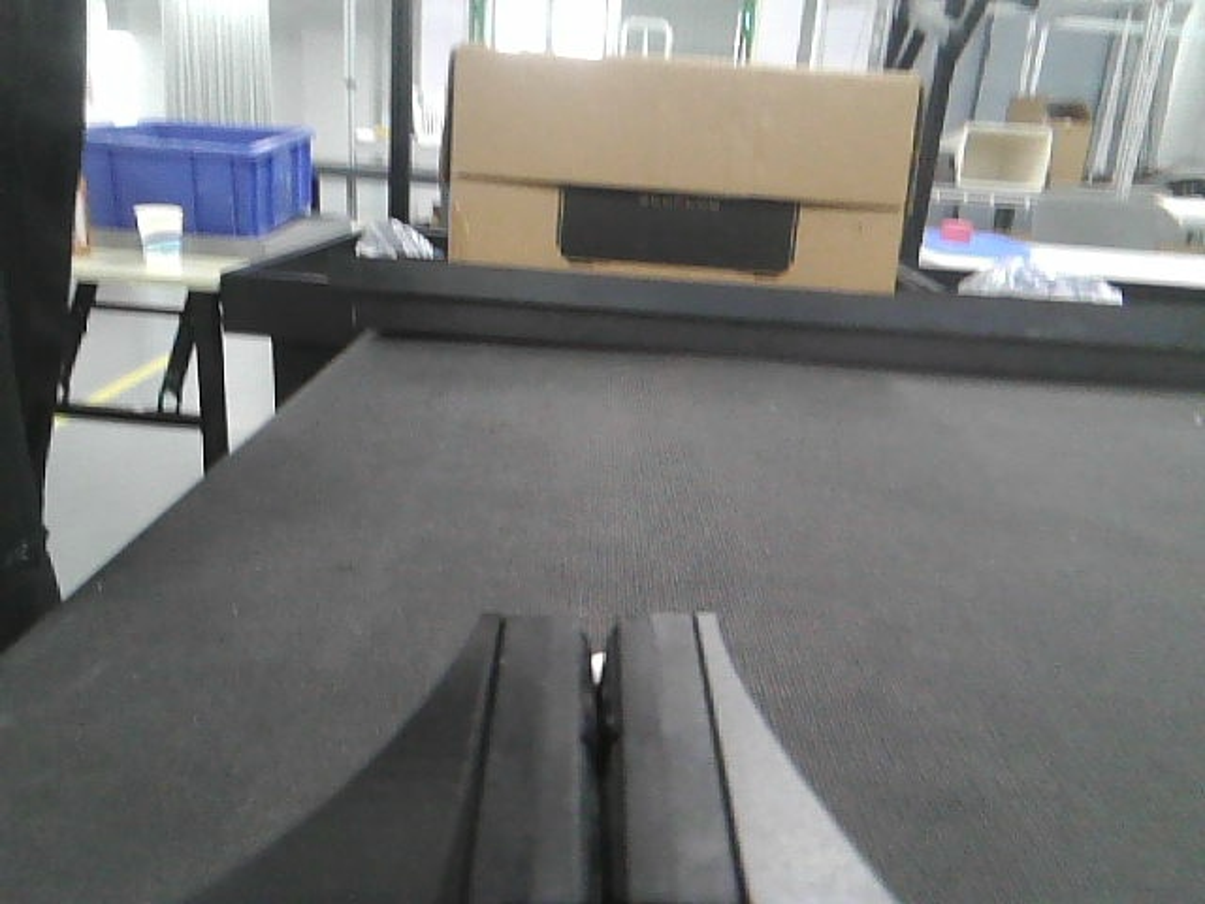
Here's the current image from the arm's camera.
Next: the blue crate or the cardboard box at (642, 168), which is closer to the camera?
cardboard box

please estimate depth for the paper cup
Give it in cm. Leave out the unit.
136

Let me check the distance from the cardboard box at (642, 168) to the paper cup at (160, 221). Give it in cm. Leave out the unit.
80

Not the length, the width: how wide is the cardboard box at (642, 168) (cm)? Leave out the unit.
21

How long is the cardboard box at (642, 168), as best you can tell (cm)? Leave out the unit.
47

